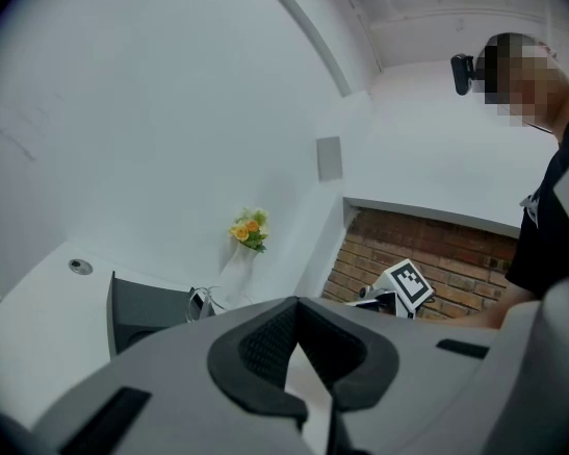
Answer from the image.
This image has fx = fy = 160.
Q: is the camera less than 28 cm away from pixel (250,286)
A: no
